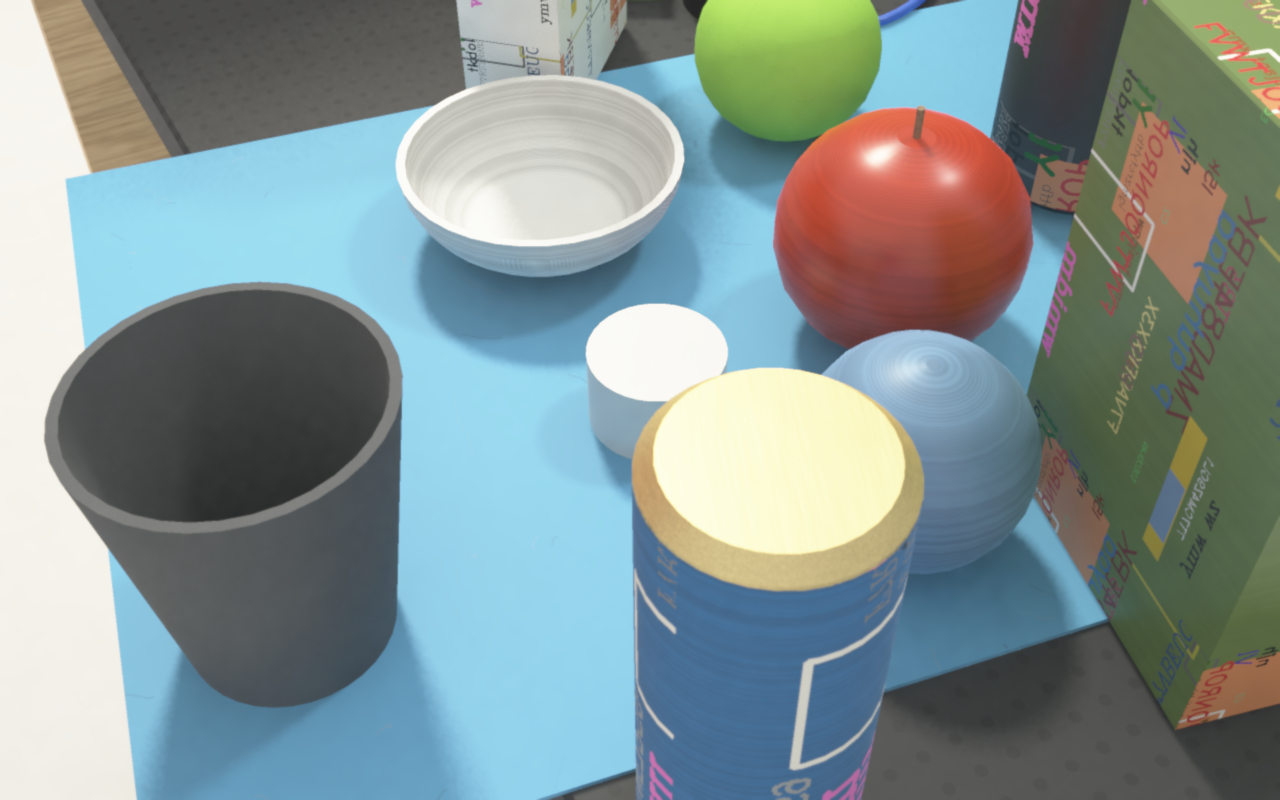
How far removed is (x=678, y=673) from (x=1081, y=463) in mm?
169

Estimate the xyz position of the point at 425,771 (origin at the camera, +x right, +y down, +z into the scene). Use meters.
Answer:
(-0.054, 0.094, 0.363)

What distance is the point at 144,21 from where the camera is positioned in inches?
24.43

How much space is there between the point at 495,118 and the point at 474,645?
0.723 ft

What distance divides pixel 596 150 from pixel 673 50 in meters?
0.10

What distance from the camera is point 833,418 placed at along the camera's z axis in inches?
10.38

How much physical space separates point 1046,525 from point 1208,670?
3.01 inches

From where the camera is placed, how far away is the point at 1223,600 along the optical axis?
1.101 feet

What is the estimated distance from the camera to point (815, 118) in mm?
523

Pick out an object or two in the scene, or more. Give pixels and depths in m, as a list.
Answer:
- cup (240, 445): 0.388 m
- cap (646, 367): 0.427 m

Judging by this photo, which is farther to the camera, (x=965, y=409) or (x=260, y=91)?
(x=260, y=91)

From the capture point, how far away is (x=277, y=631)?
1.130 ft

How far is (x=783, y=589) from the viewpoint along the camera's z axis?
242 millimetres

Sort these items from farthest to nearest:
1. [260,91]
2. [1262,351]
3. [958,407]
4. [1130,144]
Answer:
[260,91] → [958,407] → [1130,144] → [1262,351]

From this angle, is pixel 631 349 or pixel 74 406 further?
pixel 631 349

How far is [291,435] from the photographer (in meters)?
0.39

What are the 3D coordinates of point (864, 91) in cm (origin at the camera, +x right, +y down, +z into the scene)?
(8.3, -11.4, 52.8)

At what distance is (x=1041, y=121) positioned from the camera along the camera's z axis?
494 mm
